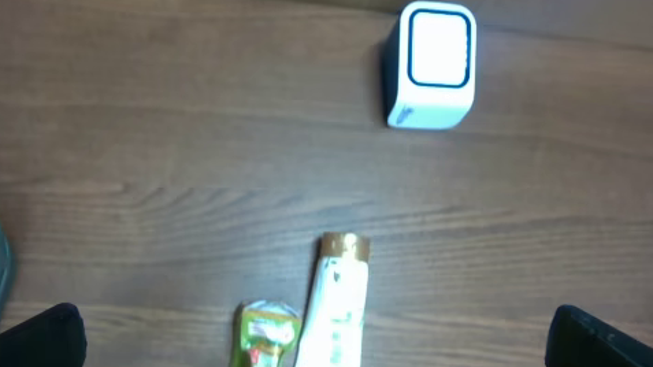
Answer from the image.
Input: Roughly how far is the surface at (516,200) from the surface at (323,219) in the actual scene?
(A) 19.4 inches
(B) 9.4 inches
Output: B
Input: So how far away from us is the surface at (197,54) in this picture?
(A) 20.2 inches
(B) 178.3 inches
(C) 86.3 inches
(D) 41.8 inches
Output: A
Input: Farther one, the surface at (351,89) or the surface at (132,364)?
(A) the surface at (351,89)
(B) the surface at (132,364)
Output: A
